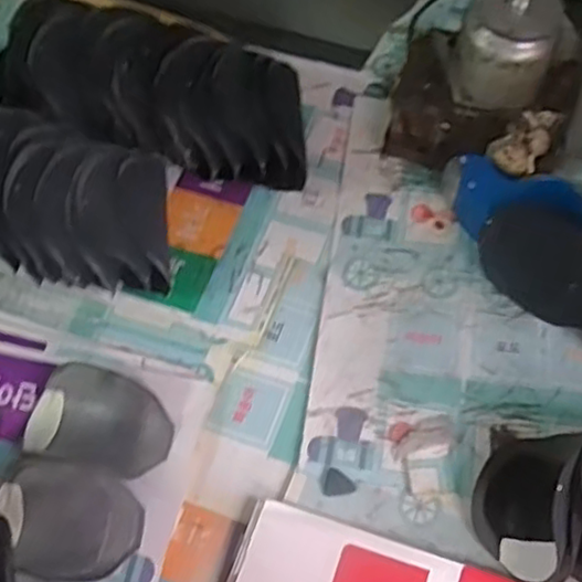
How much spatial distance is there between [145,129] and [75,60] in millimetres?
101

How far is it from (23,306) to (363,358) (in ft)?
1.217

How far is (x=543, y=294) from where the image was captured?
70.4 centimetres

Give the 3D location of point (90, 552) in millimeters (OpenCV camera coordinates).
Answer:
(-179, 233, 640)

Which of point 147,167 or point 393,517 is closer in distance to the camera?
point 393,517

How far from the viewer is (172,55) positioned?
81.6cm

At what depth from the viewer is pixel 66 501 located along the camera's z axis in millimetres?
652

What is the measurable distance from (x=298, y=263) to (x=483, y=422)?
0.262 metres

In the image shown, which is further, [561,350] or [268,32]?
[268,32]

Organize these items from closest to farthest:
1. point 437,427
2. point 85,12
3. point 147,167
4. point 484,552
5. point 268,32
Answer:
point 484,552
point 437,427
point 147,167
point 85,12
point 268,32

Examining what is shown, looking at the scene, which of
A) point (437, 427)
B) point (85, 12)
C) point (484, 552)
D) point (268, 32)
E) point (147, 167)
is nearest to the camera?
point (484, 552)

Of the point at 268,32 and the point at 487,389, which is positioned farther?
the point at 268,32

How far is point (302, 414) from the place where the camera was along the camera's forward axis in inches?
27.94

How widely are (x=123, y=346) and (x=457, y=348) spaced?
0.349 metres

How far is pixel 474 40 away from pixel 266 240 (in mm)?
306

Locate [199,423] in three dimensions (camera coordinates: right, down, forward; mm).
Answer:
(-89, 130, 707)

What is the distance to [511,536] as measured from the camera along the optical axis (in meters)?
0.607

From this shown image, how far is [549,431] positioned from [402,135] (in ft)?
1.241

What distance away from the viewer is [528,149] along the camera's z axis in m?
0.798

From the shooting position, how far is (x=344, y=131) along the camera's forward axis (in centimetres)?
89.0

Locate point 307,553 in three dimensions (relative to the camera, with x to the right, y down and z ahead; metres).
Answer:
(0.015, 0.234, 0.630)

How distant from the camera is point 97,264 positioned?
73.1cm

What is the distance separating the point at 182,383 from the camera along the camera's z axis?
2.387ft
